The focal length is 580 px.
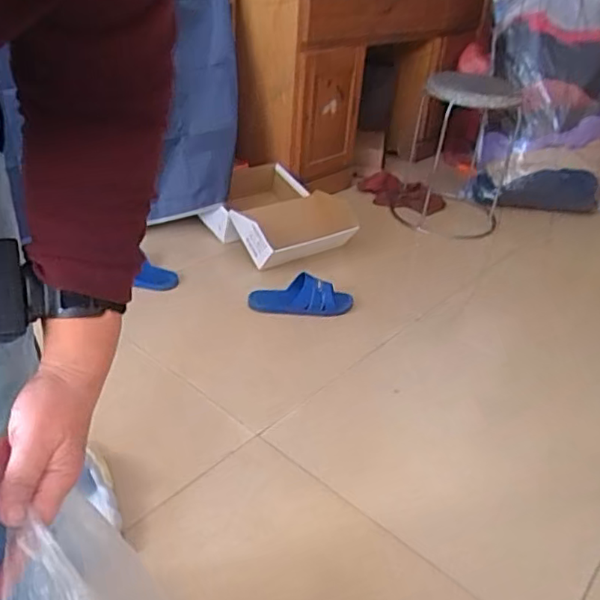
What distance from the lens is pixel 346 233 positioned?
6.146 feet

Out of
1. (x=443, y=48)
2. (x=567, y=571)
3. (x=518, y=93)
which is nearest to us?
(x=567, y=571)

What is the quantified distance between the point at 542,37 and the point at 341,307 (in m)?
1.34

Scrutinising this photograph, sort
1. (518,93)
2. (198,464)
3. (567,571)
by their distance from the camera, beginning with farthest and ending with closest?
(518,93), (567,571), (198,464)

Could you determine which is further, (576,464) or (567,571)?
(576,464)

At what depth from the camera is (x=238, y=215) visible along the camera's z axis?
1.77m

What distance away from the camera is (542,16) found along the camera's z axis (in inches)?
86.82

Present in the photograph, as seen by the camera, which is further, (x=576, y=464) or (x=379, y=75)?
(x=379, y=75)

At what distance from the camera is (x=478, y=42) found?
8.042 feet

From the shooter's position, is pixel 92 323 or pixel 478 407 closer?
pixel 92 323

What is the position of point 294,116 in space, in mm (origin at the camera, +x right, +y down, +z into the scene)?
(-19, -633, 1991)

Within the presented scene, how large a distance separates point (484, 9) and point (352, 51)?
78.0 cm

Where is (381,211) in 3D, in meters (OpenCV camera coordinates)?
(0.327, -0.357, 2.323)

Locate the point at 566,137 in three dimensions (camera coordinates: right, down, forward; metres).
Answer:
(1.037, -0.633, 2.245)

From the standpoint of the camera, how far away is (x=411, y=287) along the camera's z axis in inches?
84.92

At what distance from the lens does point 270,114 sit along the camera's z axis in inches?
79.69

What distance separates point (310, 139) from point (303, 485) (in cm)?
133.3

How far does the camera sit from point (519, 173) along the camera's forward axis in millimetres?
2334

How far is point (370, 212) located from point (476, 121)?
564mm

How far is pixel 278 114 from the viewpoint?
79.05 inches

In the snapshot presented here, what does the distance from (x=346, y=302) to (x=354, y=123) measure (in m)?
0.94

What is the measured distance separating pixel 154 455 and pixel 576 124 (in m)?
2.00

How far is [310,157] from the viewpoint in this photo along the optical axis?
2071mm
